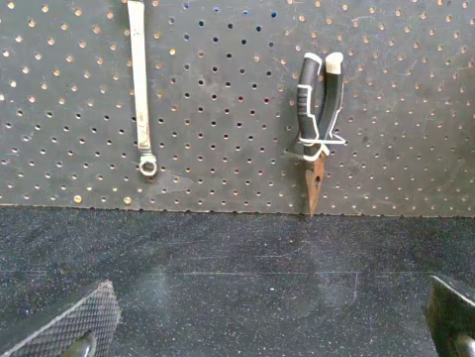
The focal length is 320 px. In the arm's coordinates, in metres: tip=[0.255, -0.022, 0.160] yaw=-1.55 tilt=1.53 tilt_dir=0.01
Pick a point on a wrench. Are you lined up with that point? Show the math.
Wrench: pixel (139, 89)
Going straight down, the gripper lands: below the picture
Offset right in the picture: about -0.130 m
Offset up in the picture: about 0.227 m
Picture right, in the arm's axes = (cos(yaw), sin(yaw)) = (cos(-1.55), sin(-1.55)) = (0.021, -1.000)
Picture up, in the arm's axes = (-sin(yaw), cos(yaw)) = (1.000, 0.021)
Move = offset right * picture right + offset up * picture up = -0.130 * (0.021, -1.000) + 0.227 * (1.000, 0.021) = (0.224, 0.135) m
Goal = tip + move = (0.255, -0.022) + (0.224, 0.135) = (0.479, 0.113) m
Distance to move = sqrt(0.224^2 + 0.135^2) = 0.262 m
Lined up (within 0.02 m)? 0.262 >= 0.02, so no
